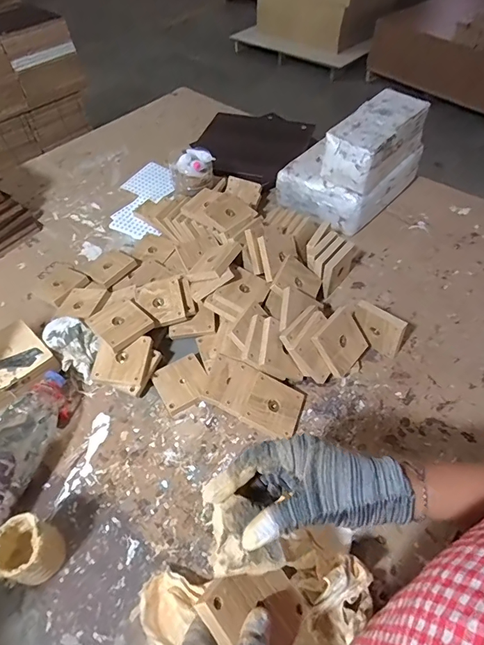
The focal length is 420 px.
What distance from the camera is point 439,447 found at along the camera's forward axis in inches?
23.87

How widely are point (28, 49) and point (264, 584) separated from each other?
6.762 feet

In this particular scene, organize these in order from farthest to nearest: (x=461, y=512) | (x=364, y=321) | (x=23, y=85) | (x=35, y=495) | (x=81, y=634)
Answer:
1. (x=23, y=85)
2. (x=364, y=321)
3. (x=35, y=495)
4. (x=81, y=634)
5. (x=461, y=512)

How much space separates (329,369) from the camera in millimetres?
669

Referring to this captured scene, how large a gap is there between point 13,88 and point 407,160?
1.648m

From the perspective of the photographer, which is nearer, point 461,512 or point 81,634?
point 461,512

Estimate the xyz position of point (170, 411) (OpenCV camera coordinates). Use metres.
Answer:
(-0.114, 0.143, 0.668)

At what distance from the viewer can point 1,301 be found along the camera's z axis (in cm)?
82.5

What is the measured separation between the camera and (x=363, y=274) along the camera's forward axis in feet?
2.851

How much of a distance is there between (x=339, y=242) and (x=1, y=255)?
0.713 metres

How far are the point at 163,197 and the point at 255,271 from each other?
36.9 centimetres

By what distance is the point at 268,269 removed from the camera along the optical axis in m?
0.758

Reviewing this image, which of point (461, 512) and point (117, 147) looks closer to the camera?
point (461, 512)

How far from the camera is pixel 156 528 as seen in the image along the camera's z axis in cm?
56.0

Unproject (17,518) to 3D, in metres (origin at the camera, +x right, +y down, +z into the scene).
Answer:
(-0.277, 0.242, 0.516)

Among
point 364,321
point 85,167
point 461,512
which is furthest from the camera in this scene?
point 85,167

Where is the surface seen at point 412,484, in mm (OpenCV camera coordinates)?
(133, 127, 326)

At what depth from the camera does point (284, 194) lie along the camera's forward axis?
976 mm

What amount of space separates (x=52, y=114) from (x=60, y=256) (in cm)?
135.2

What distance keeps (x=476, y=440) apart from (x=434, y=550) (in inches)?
7.11

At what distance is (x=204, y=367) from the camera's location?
71.0 cm

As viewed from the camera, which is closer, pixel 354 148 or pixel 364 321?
pixel 364 321

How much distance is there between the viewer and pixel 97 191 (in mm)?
1050
